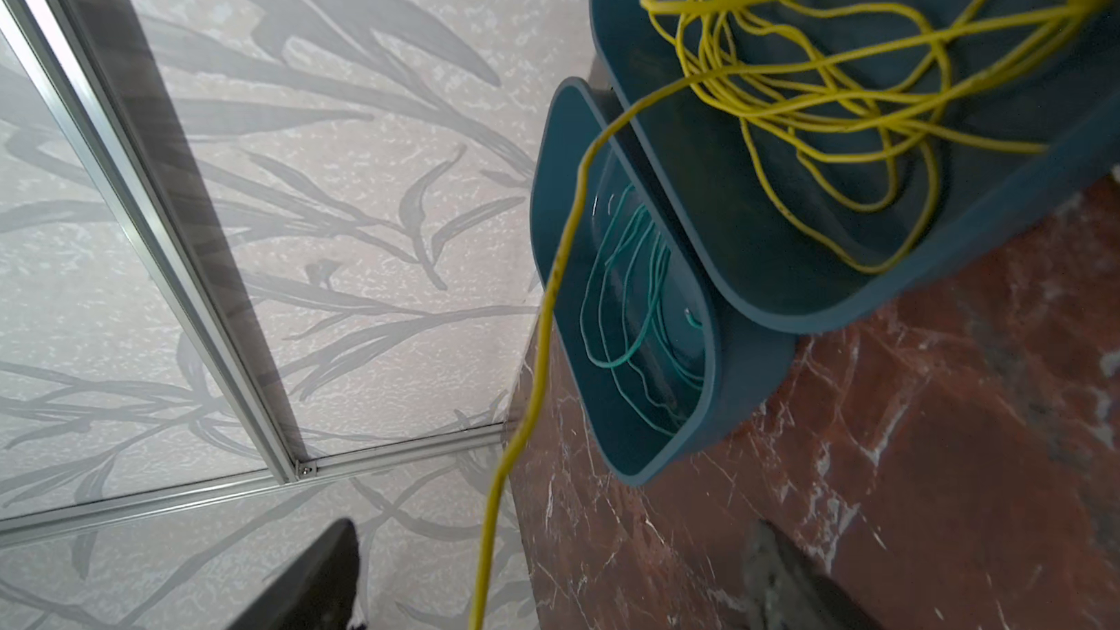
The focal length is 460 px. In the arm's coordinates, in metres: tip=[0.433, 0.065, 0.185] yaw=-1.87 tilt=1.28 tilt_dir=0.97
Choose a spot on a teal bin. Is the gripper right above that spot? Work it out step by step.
Teal bin: at (744, 355)
Going straight down, the gripper lands at: (1062, 411)
Offset right in the picture ≈ -0.083 m
Offset up in the picture ≈ -0.005 m (measured in the arm's xy plane; from this camera angle, the point appears above the landing spot)
Picture right, in the arm's axes = (cos(yaw), sin(yaw)) = (cos(-1.87), sin(-1.87)) = (-0.295, -0.956)
Picture up, in the arm's axes = (-sin(yaw), cos(yaw)) = (0.956, -0.295)
Move = offset right * picture right + offset up * picture up = -0.083 * (-0.295, -0.956) + (-0.005) * (0.956, -0.295) = (0.020, 0.081) m
New position = tip + move = (0.433, 0.065) + (0.020, 0.081) = (0.453, 0.146) m
Distance to move = sqrt(0.020^2 + 0.081^2) = 0.083 m
Lined up (within 0.02 m)? 0.083 >= 0.02, so no
